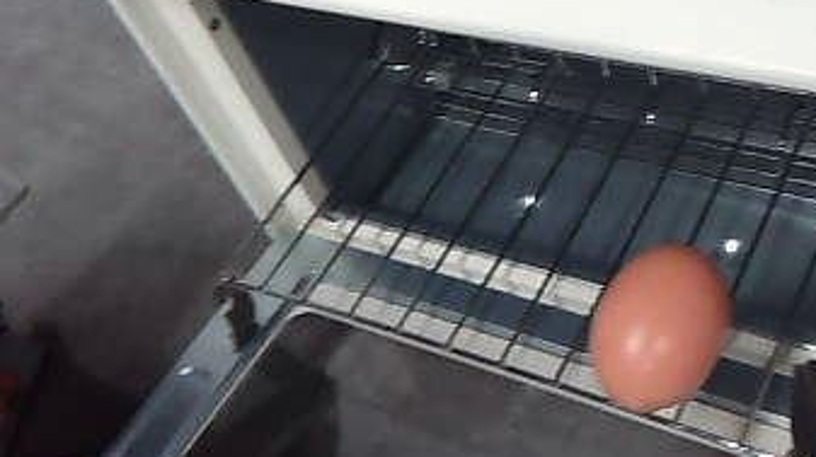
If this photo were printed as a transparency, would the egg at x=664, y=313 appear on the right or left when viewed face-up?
right

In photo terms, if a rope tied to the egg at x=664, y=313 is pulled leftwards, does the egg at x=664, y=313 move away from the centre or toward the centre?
toward the centre

